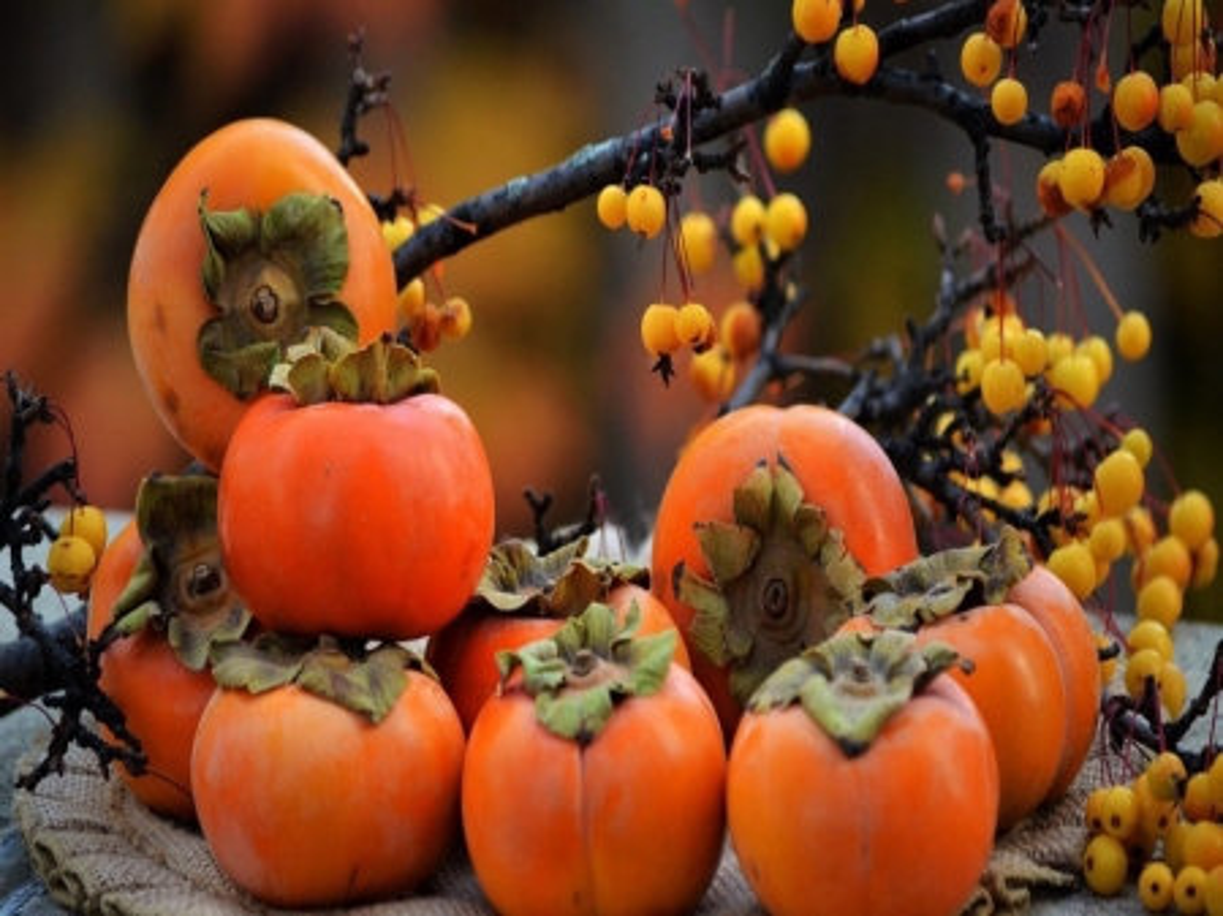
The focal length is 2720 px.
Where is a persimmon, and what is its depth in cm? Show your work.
Pixel: (251, 281)
Opposite edges: (158, 414), (319, 142)
Span in the image = sqrt((319 - 158)**2 + (414 - 142)**2) = 316 px
Actual span ~ 7.3 cm
Depth = focal length * actual span / span in the image = 2720 * 7.3 / 316 = 62.8 cm
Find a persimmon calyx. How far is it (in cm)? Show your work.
Pixel: (767, 580)
Opposite edges: (732, 694), (797, 482)
Span in the image = sqrt((797 - 732)**2 + (694 - 482)**2) = 222 px
Actual span ~ 5.0 cm
Depth = focal length * actual span / span in the image = 2720 * 5.0 / 222 = 61.3 cm
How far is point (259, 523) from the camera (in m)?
0.576
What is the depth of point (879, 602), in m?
0.582
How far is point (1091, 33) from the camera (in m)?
0.601
